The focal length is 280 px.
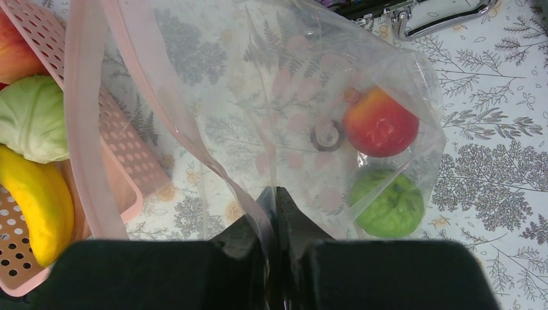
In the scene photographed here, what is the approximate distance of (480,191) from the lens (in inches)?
12.79

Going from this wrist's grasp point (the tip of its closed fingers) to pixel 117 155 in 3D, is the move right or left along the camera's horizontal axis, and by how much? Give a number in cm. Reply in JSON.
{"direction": "left", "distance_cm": 16.4}

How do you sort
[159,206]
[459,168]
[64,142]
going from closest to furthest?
[64,142] → [459,168] → [159,206]

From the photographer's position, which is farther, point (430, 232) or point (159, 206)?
point (159, 206)

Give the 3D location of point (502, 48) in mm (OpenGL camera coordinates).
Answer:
(248, 121, -304)

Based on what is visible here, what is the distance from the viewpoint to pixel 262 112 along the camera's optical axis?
339 mm

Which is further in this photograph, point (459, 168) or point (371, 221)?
point (459, 168)

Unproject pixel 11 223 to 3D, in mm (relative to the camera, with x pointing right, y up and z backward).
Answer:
(-335, -82, -351)

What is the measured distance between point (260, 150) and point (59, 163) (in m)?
0.260

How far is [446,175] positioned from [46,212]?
0.462 meters

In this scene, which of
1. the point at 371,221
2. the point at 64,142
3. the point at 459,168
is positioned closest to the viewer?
the point at 371,221

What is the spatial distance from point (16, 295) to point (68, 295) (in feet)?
1.408

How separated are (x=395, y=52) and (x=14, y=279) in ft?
1.688

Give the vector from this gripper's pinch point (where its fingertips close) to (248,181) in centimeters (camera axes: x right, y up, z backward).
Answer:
(-3.5, -1.2, -20.4)

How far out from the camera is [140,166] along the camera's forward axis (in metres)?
0.313

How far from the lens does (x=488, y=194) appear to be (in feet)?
1.064

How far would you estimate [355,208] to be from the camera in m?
0.308

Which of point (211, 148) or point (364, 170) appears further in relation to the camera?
point (211, 148)

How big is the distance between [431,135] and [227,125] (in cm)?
24.2

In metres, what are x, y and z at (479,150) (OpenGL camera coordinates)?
(0.234, 0.009, -0.319)

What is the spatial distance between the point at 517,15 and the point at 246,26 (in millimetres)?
297

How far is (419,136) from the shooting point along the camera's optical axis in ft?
1.067

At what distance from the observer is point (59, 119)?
0.292 metres

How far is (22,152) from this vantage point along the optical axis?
29.8 cm

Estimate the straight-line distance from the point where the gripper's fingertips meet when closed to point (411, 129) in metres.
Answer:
0.183

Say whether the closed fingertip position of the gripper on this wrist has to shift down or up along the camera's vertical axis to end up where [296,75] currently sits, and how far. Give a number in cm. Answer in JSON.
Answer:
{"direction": "up", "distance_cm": 11.6}

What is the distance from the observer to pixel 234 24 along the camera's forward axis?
1.088 ft
